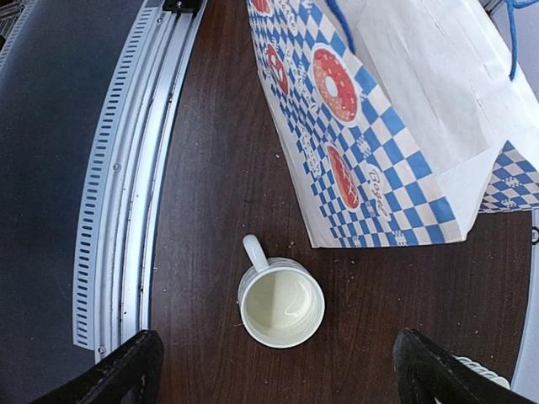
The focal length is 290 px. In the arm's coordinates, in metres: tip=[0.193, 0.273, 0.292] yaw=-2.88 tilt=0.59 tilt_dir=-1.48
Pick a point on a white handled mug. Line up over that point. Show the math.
White handled mug: pixel (282, 307)
Where the gripper would land: (256, 286)
Gap right in the image ≈ 0.037 m
Gap up in the image ≈ -0.039 m
Image right, in the arm's axes = (cos(yaw), sin(yaw)) = (cos(-2.88), sin(-2.88)) = (-0.966, -0.259)
Image up, in the arm's axes = (-sin(yaw), cos(yaw)) = (0.259, -0.966)
Move = gap right · image right + gap up · image up = 0.037 · (-0.966, -0.259) + (-0.039) · (0.259, -0.966) = (-0.046, 0.028) m
Goal = tip + move = (0.193, 0.273) + (-0.046, 0.028) = (0.147, 0.301) m
Distance to move = √((-0.046)² + 0.028²) = 0.054 m
Lined up before moving (within 0.02 m)? 0.054 ≥ 0.02, so no
